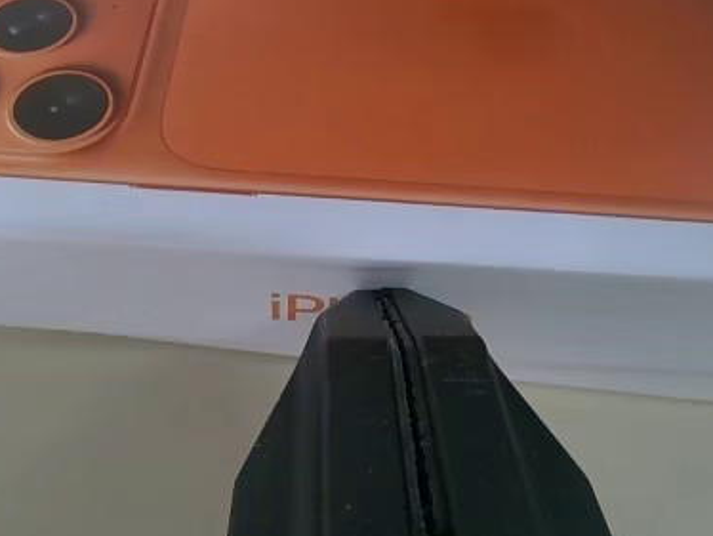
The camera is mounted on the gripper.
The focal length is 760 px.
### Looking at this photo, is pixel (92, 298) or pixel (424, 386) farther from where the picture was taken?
pixel (92, 298)

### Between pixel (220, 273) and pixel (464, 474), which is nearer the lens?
pixel (464, 474)

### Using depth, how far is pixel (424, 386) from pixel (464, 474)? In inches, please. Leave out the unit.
0.4

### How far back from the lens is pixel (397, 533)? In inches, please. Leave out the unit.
2.3

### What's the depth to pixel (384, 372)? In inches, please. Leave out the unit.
2.9

